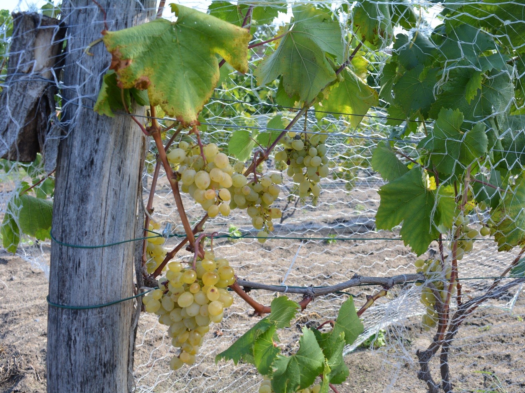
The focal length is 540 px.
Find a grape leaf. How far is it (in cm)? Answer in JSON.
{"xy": [177, 59], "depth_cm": 64.4}
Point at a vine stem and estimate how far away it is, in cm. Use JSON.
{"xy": [171, 176], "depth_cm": 73.7}
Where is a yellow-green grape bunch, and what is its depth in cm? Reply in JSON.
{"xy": [192, 303], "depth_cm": 71.8}
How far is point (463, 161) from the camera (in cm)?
87.5
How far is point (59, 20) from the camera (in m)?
0.69
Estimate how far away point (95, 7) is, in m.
0.69
